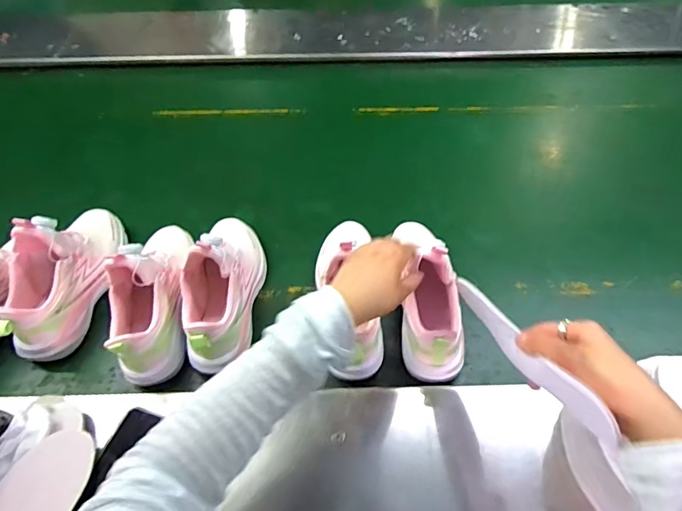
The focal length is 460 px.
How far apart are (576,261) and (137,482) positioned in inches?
25.77

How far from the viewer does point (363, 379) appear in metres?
0.596

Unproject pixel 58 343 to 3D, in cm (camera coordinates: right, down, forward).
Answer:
(-37.8, 11.6, 63.9)

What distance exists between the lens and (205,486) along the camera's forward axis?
392 millimetres

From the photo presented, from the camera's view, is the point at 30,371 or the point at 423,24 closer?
the point at 30,371

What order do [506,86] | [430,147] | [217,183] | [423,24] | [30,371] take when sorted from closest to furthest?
[30,371]
[430,147]
[506,86]
[423,24]
[217,183]

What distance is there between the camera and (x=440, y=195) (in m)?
0.822

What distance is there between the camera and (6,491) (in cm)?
49.2

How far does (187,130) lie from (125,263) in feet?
2.370

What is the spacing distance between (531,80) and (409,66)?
28.4 cm

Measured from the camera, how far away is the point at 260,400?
413mm

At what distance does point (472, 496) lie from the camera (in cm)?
66.7

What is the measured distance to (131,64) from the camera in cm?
107.5

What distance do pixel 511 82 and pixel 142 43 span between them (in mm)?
997

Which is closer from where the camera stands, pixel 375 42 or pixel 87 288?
pixel 87 288

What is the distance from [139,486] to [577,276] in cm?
63.1

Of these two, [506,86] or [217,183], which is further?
[217,183]

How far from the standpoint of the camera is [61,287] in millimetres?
627

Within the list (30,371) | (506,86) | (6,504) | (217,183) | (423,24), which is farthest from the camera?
(217,183)

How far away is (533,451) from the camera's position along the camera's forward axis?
23.55 inches

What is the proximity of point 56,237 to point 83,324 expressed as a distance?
126 millimetres

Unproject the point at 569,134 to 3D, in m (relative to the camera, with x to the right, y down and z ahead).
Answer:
(0.465, -0.249, 0.897)

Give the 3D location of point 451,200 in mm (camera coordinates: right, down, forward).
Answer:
(202, -102, 816)
